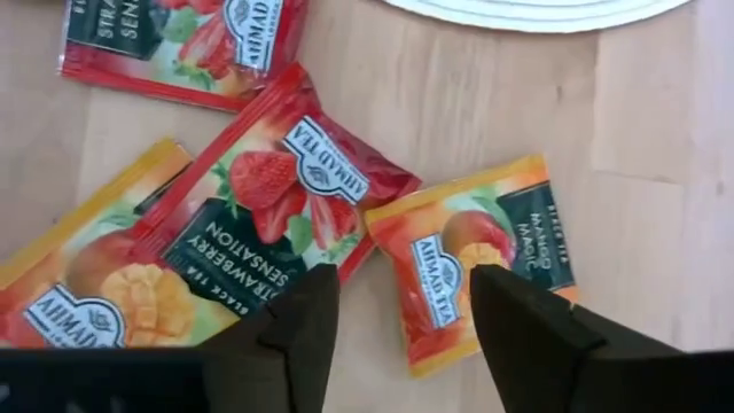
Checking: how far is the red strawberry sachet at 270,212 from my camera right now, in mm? 122 mm.
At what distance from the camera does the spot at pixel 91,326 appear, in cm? 11.2 cm.
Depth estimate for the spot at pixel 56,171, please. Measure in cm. 12.1 cm.
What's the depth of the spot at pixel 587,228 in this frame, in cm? 15.3 cm.
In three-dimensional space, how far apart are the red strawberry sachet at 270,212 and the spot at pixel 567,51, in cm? 13.8 cm.
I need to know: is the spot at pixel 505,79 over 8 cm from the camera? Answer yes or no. Yes.
